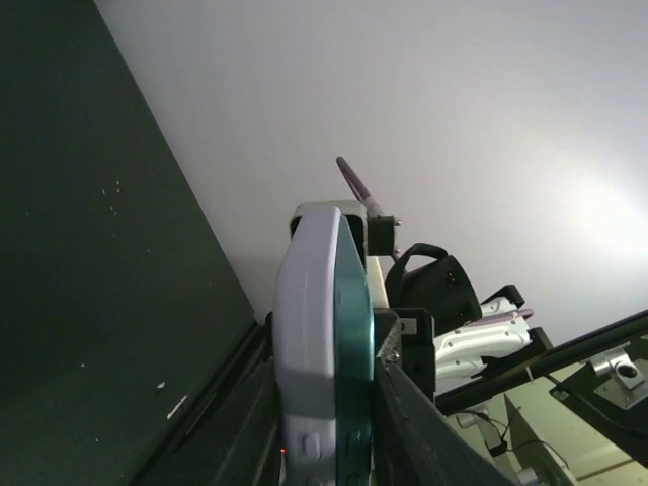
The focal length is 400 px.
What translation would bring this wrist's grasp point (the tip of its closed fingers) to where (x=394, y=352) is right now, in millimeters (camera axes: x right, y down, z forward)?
(36, 23, 114)

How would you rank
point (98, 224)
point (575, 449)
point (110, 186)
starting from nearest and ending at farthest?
1. point (98, 224)
2. point (110, 186)
3. point (575, 449)

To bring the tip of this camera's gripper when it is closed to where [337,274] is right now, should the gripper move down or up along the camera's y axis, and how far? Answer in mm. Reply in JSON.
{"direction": "up", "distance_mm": 27}

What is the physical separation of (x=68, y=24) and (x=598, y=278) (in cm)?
96.8

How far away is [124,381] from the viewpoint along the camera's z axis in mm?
365

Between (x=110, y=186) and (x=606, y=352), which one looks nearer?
(x=110, y=186)

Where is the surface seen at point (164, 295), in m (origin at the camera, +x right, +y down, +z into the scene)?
(-0.198, 0.060, 0.488)

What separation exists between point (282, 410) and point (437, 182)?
71.3 cm

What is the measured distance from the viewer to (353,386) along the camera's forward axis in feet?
0.27

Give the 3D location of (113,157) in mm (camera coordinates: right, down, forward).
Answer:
(-276, -116, 516)

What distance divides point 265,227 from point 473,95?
17.89 inches

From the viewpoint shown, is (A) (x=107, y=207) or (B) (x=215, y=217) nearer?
(A) (x=107, y=207)

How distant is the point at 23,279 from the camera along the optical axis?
0.31 m

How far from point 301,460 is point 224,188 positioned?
2.425 feet

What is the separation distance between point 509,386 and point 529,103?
0.53 meters

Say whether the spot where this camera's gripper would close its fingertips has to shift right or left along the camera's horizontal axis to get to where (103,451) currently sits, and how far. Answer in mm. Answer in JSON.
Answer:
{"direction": "left", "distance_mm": 176}

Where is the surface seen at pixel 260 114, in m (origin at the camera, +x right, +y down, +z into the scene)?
(-0.123, -0.249, 0.755)

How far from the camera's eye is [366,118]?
2.423 feet

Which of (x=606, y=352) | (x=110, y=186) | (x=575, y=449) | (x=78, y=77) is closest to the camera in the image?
(x=110, y=186)

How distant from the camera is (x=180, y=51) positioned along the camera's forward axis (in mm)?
751

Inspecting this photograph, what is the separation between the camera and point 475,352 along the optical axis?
0.46m

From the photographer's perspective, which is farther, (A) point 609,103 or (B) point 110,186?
(A) point 609,103

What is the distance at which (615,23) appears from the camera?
0.68 meters

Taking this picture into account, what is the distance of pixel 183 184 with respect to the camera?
27.26 inches

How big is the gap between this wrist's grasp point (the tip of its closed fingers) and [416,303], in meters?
0.23

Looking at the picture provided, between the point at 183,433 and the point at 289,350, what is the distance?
1.305ft

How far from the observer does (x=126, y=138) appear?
1.871ft
